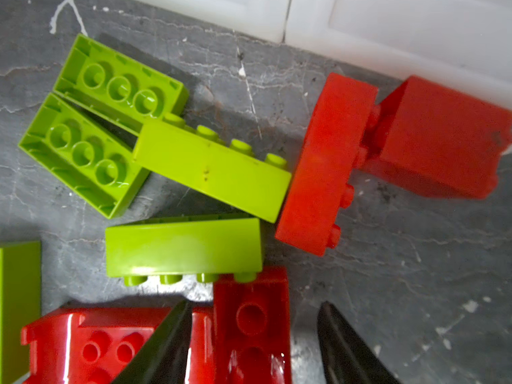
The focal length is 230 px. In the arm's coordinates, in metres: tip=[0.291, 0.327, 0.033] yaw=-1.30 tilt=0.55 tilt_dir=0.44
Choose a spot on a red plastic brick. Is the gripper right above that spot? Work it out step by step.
Red plastic brick: pixel (250, 305)
Going straight down, the gripper lands at: (255, 311)
Offset right in the image ≈ -0.002 m
Offset up in the image ≈ 0.003 m
Image right, in the arm's axes = (cos(yaw), sin(yaw)) = (cos(-1.30), sin(-1.30)) = (0.267, -0.964)
Image up, in the arm's axes = (-sin(yaw), cos(yaw)) = (0.964, 0.267)
Move = offset right × image right + offset up × image up = -0.002 × (0.267, -0.964) + 0.003 × (0.964, 0.267) = (0.002, 0.003) m
New position = tip + move = (0.291, 0.327) + (0.002, 0.003) = (0.293, 0.330) m
Length of the move = √(0.002² + 0.003²) = 0.004 m
Lined up (within 0.02 m)? 0.004 < 0.02, so yes
